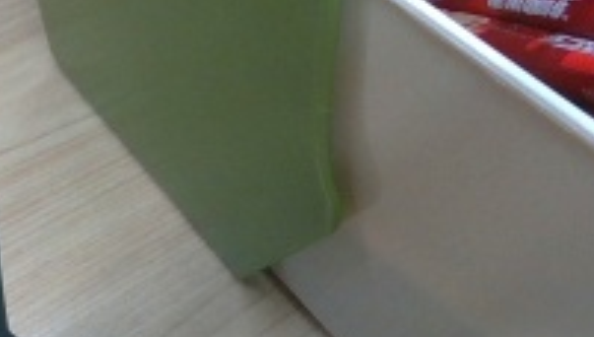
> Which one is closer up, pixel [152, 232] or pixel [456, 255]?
pixel [456, 255]
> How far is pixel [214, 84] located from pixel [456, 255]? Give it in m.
around 0.067 metres
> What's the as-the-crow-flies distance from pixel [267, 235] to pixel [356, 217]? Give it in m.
around 0.040 metres
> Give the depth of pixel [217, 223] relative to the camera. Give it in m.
around 0.181 metres
